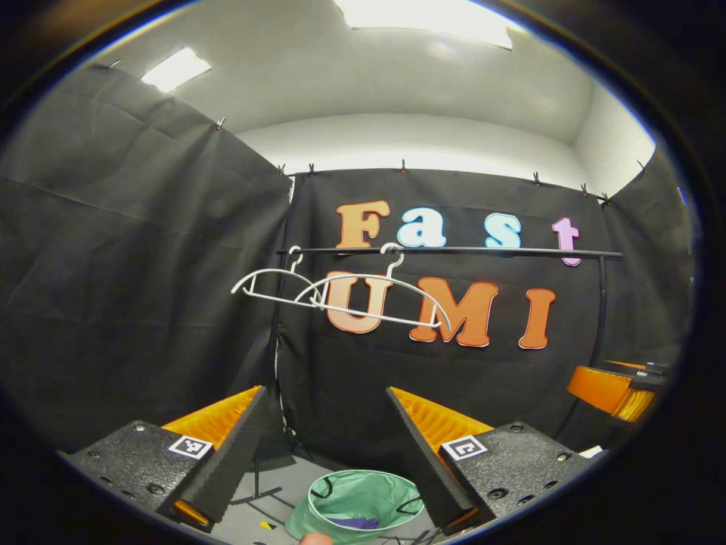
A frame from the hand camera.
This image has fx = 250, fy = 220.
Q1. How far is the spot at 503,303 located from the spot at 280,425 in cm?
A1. 121.9

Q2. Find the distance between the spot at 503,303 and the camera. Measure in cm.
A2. 93.5

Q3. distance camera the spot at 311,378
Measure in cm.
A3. 102.6

